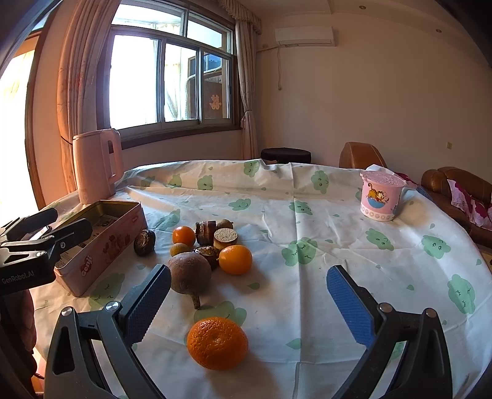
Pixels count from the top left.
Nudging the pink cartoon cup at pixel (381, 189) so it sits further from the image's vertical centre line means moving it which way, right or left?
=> Right.
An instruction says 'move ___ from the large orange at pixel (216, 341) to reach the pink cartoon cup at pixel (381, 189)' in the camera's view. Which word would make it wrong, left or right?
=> Left.
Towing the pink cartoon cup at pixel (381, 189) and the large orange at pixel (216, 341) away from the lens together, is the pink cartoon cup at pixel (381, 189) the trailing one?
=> No.
